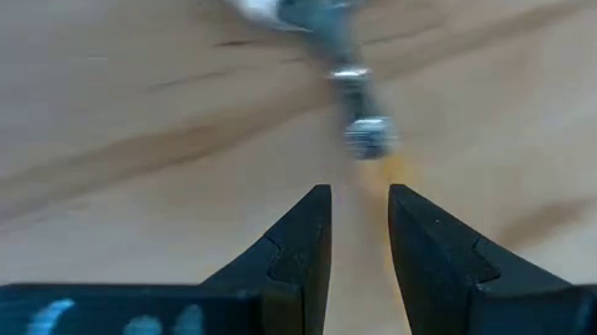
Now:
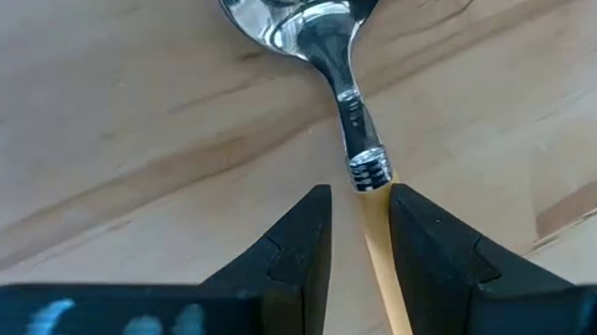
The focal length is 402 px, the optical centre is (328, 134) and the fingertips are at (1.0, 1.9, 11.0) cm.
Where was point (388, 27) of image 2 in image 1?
[369, 30]
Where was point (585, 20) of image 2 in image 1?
[549, 46]
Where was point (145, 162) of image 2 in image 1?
[114, 141]
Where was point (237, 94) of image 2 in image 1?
[219, 78]
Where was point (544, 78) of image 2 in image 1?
[512, 96]
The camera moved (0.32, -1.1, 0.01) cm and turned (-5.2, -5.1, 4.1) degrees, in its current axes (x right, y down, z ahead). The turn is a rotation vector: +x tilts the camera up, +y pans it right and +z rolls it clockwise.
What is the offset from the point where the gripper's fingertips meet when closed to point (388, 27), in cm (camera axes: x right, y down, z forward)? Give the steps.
Match in image 1: (369, 30)
Lens distortion: small
Corrected for the turn = (369, 30) rotated by (5.2, 5.1, -4.1) degrees = (398, -16)
Shift in y = -16 - 27 = -43 px
Pixels from centre = -16 - 134 = -150 px
Depth = (focal length · move down - pixels from centre · move ahead) / shift = (402 · (-1.1) - (-150) · 0.01) / (-43) = (-442.2 - (-1.5)) / (-43) = -440.7 / (-43) = 10.2 cm
Right of the camera = (x - centre x) · depth / focal length = (388 - 328) · 10.2 / 402 = 1.5 cm
Down from the camera = (y - centre y) · depth / focal length = (27 - 134) · 10.2 / 402 = -2.7 cm
From the fingertips = (right, down, depth) - fingertips = (1.5, -2.7, 10.2) - (1.0, 1.9, 11.0) = (0.5, -4.6, -0.8) cm
Is that point where the fingertips would close? no
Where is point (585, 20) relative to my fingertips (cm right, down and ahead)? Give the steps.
Match in image 1: (549, 46)
Lens distortion: small
Corrected for the turn = (549, 46) rotated by (5.2, 5.1, -4.1) degrees = (596, -18)
Shift in y = -18 - 20 = -38 px
Pixels from centre = -18 - 134 = -152 px
Depth = (focal length · move down - pixels from centre · move ahead) / shift = (402 · (-1.1) - (-152) · 0.01) / (-38) = (-442.2 - (-1.52)) / (-38) = -440.68 / (-38) = 11.6 cm
Right of the camera = (x - centre x) · depth / focal length = (585 - 328) · 11.6 / 402 = 7.4 cm
Down from the camera = (y - centre y) · depth / focal length = (20 - 134) · 11.6 / 402 = -3.3 cm
From the fingertips = (right, down, depth) - fingertips = (7.4, -3.3, 11.6) - (1.0, 1.9, 11.0) = (6.4, -5.2, 0.6) cm
Is that point where the fingertips would close? no
